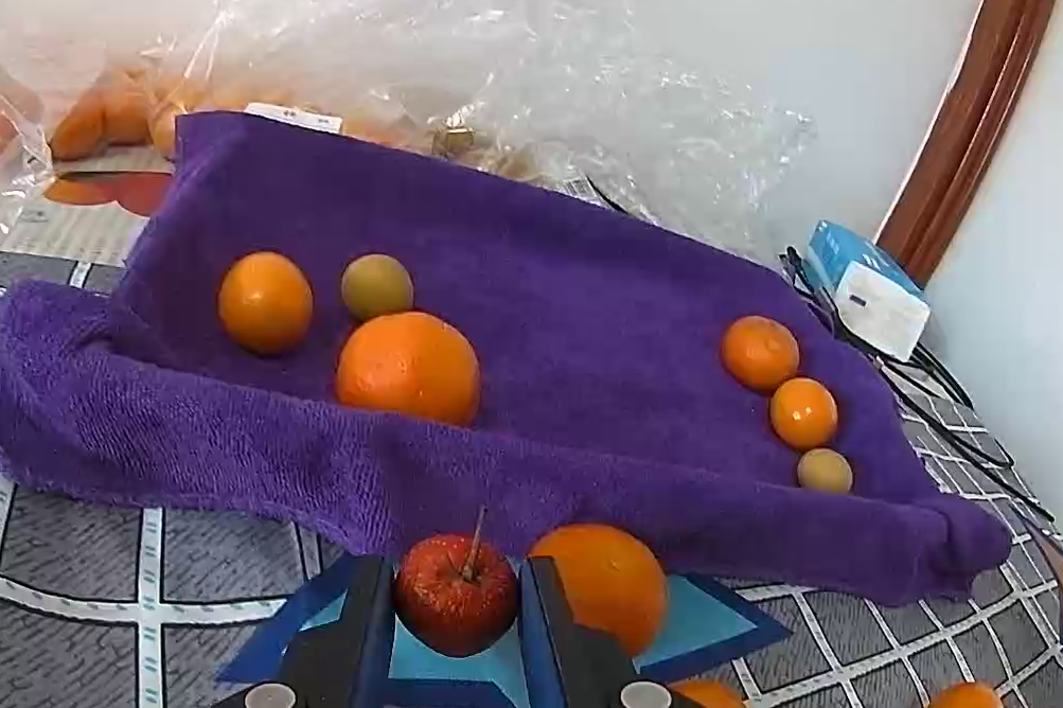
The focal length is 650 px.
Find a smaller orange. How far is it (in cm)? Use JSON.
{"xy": [802, 407], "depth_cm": 26.8}
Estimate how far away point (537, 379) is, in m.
0.251
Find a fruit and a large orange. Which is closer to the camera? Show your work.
Fruit: at (614, 580), depth ≈ 15.5 cm
Large orange: at (261, 298), depth ≈ 19.8 cm
Comparison: 15.5 < 19.8
Closer to the camera: fruit
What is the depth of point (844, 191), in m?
0.557
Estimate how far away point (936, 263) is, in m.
0.565
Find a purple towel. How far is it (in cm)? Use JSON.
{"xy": [597, 317], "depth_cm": 31.1}
